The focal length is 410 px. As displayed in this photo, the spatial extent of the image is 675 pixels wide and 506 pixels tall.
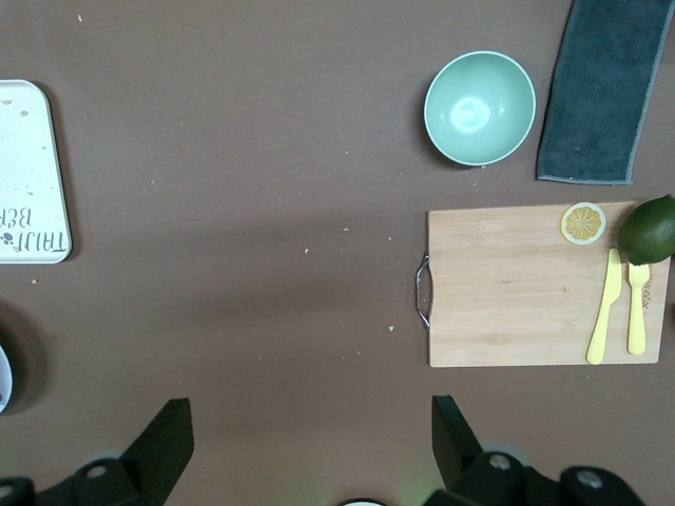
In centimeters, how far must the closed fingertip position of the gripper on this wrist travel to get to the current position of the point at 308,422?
54.4

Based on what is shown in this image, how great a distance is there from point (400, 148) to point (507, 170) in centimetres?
15.0

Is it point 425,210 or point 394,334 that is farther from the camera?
point 394,334

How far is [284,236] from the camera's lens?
59.9 centimetres

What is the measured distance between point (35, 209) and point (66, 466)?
1.499 ft

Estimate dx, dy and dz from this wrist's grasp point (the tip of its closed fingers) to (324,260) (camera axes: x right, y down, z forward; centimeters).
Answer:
(-1.2, -5.0, 43.9)

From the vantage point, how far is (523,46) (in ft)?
1.712

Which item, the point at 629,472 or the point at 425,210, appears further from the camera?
the point at 629,472

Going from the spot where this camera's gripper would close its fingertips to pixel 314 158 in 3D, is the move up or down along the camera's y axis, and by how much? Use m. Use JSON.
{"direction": "up", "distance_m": 0.194}

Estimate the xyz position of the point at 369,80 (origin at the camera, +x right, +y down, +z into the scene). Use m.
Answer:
(0.040, -0.233, 0.544)

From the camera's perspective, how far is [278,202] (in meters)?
0.588

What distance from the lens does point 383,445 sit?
25.99 inches

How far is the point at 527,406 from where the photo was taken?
62.5cm

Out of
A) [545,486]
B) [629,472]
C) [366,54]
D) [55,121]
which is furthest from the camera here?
[629,472]

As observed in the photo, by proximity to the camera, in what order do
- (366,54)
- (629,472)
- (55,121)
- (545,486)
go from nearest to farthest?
(545,486) → (366,54) → (55,121) → (629,472)

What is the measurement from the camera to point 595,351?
587 millimetres

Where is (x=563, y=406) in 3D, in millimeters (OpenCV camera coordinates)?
(344, 233, 621)

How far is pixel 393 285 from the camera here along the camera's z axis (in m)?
0.602

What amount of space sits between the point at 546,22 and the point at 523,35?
1.22 inches

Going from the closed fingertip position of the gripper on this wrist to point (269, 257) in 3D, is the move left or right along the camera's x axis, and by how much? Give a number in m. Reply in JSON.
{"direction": "left", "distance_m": 0.094}

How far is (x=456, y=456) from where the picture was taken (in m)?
0.117

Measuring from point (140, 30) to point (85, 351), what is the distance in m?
0.502

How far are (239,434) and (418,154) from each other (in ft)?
1.740

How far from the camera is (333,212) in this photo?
0.586m

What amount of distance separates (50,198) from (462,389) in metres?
0.691

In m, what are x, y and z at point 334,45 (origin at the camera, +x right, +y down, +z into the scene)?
(-0.007, -0.277, 0.538)
